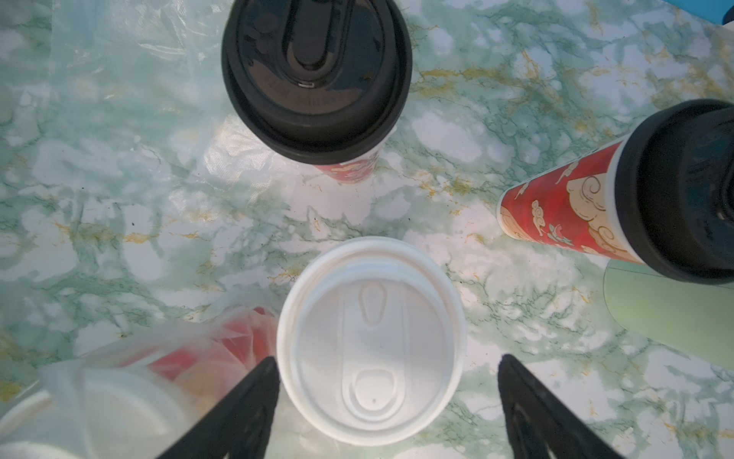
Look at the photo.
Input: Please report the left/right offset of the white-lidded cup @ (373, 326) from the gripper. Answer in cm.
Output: left 0.4 cm
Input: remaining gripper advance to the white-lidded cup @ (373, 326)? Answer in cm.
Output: roughly 1.8 cm
